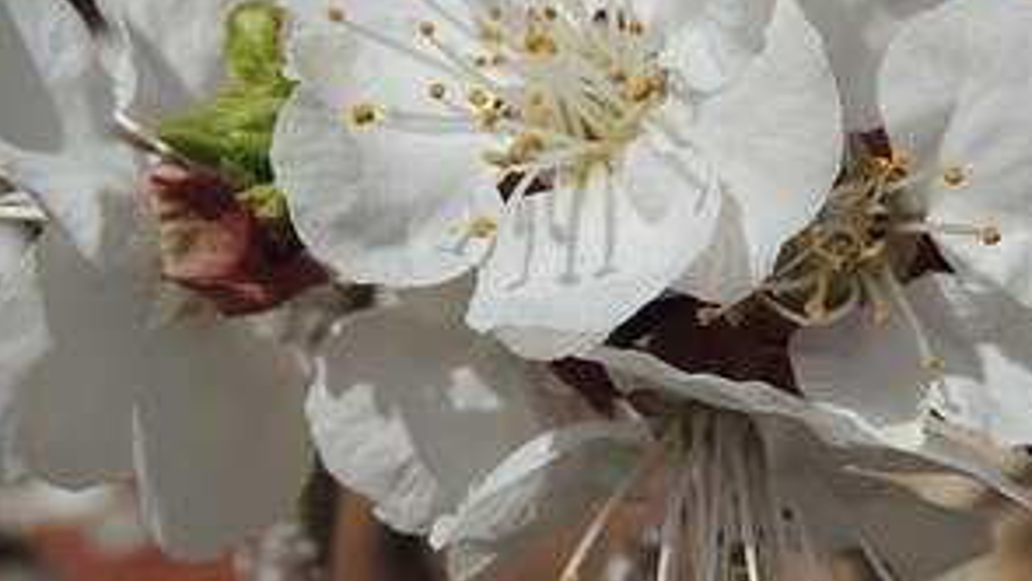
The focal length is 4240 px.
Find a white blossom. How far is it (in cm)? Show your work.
Pixel: (652, 453)
Endpoints: (309, 397), (981, 551)
Size in pixels = sqrt((981 - 309)**2 + (551 - 397)**2) = 689 px
True size ~ 3.5 cm
Distance from the camera = focal length * true size / size in pixels = 4240 * 3.5 / 689 = 21.5 cm
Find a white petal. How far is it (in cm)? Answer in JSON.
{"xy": [1023, 141], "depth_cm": 20.7}
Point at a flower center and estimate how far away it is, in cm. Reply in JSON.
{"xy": [522, 36], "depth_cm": 22.2}
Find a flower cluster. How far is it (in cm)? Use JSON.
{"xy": [554, 222], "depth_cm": 21.0}
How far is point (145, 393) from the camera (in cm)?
21.9
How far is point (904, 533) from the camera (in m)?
0.22
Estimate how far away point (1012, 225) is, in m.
0.21
